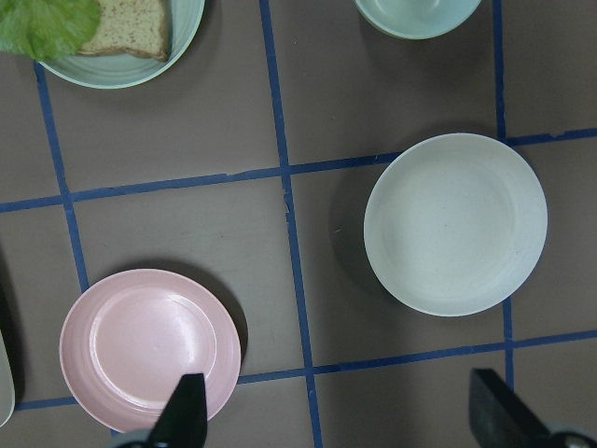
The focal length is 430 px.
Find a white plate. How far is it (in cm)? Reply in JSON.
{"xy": [457, 212], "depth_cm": 48.8}
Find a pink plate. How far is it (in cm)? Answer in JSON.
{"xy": [145, 327], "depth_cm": 50.2}
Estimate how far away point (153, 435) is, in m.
0.113
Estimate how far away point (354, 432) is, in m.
0.537
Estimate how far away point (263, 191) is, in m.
0.484
